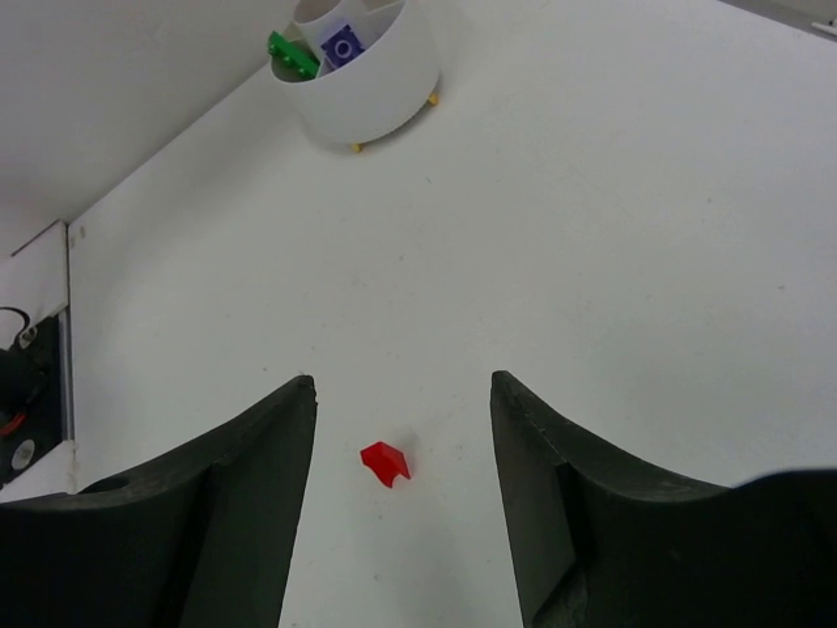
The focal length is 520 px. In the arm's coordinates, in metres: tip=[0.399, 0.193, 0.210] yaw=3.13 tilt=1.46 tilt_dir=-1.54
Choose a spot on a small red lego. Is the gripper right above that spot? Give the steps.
Small red lego: at (387, 463)
Going straight down, the gripper lands at: (535, 516)
Gap right in the picture ≈ -0.084 m
Gap up in the picture ≈ 0.035 m
Picture right, in the arm's axes = (cos(yaw), sin(yaw)) = (cos(3.13), sin(3.13)) = (-1.000, 0.012)
Picture up, in the arm's axes = (-sin(yaw), cos(yaw)) = (-0.012, -1.000)
Move = gap right × picture right + gap up × picture up = -0.084 × (-1.000, 0.012) + 0.035 × (-0.012, -1.000) = (0.084, -0.036) m
Goal = tip + move = (0.399, 0.193) + (0.084, -0.036) = (0.483, 0.157) m
Distance to move = √(0.084² + (-0.036)²) = 0.091 m
Lined up (within 0.02 m)? 0.091 ≥ 0.02, so no
